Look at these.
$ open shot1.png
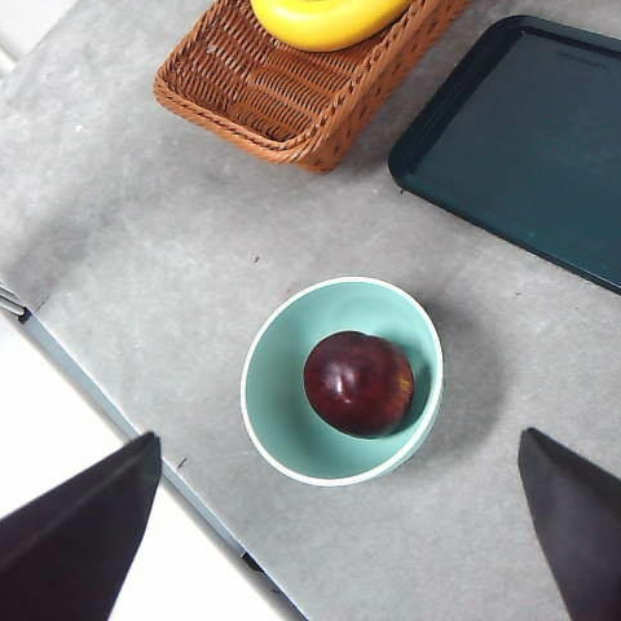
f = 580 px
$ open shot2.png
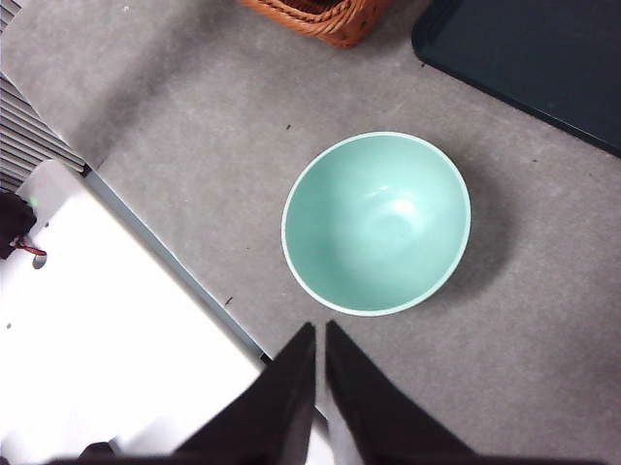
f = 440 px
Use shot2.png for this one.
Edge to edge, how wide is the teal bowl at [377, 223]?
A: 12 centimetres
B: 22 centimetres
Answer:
A: 12 centimetres
